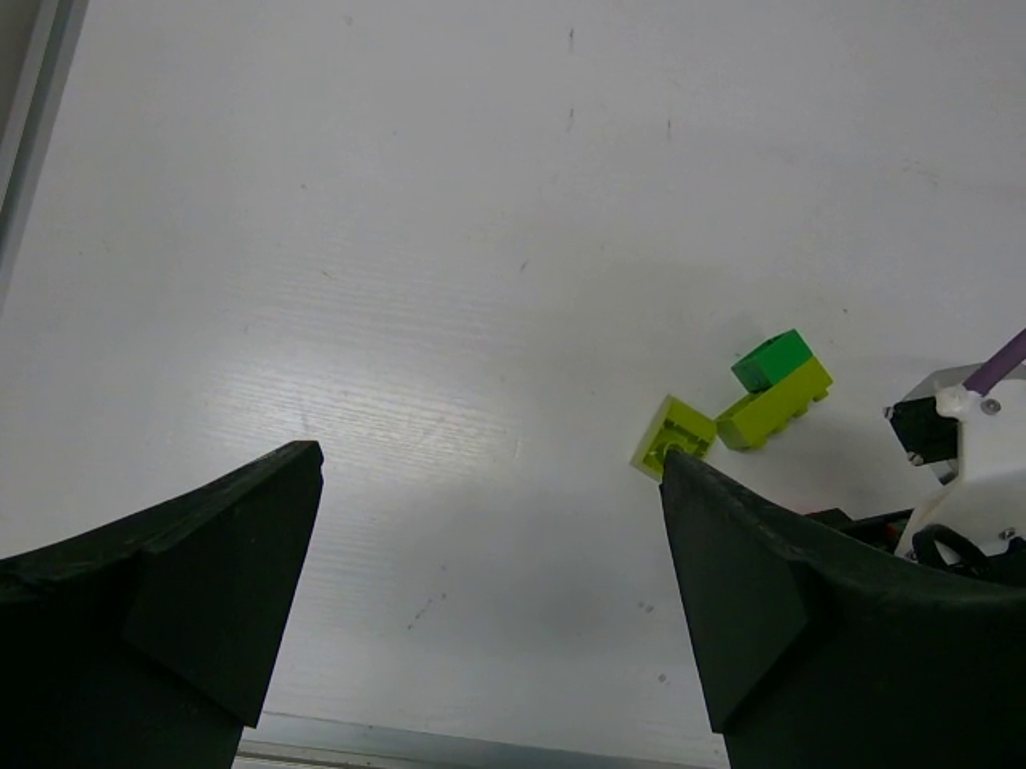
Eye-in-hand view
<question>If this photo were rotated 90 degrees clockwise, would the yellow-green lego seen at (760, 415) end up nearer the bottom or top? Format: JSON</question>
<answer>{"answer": "bottom"}</answer>
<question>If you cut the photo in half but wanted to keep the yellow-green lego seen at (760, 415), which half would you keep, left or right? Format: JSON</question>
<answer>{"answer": "right"}</answer>
